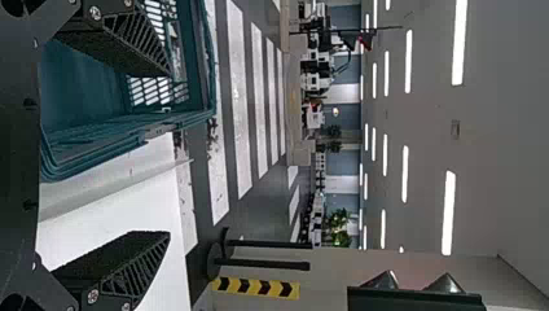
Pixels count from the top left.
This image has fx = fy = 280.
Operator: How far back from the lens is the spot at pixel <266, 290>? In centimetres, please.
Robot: About 241.3 cm.
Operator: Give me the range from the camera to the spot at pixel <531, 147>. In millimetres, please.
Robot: About 2302 mm.
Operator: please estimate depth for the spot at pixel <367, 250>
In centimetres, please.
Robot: About 296.4 cm.
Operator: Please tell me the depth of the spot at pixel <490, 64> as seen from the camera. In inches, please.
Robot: About 113.3 in.
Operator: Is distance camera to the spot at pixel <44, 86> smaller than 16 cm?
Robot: No.
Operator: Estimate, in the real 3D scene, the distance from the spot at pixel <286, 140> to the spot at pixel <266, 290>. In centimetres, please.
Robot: About 458.3 cm.
